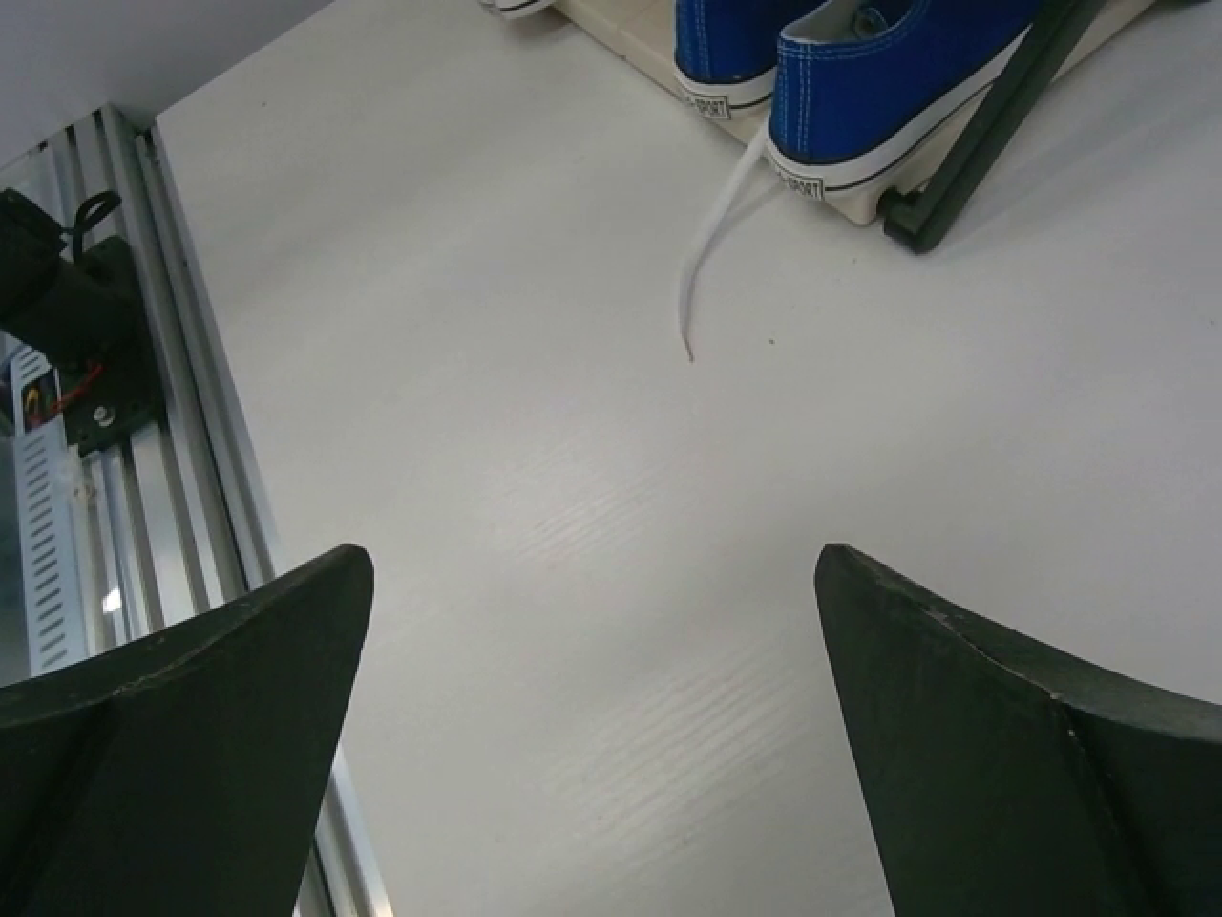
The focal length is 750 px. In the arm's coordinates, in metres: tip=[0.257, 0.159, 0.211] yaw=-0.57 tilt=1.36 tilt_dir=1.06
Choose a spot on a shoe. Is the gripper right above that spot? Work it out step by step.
Shoe: at (722, 37)
Going straight down, the gripper lands at: (714, 718)
Gap right in the image ≈ 0.036 m
Gap up in the image ≈ 0.325 m
Image right, in the arm's axes = (cos(yaw), sin(yaw)) = (cos(-0.57), sin(-0.57)) = (0.842, -0.540)
Image up, in the arm's axes = (-sin(yaw), cos(yaw)) = (0.540, 0.842)
Move = gap right × image right + gap up × image up = 0.036 × (0.842, -0.540) + 0.325 × (0.540, 0.842) = (0.206, 0.254) m
New position = tip + move = (0.257, 0.159) + (0.206, 0.254) = (0.463, 0.413) m
Distance to move = √(0.206² + 0.254²) = 0.327 m
Lined up (within 0.02 m)? 0.327 ≥ 0.02, so no
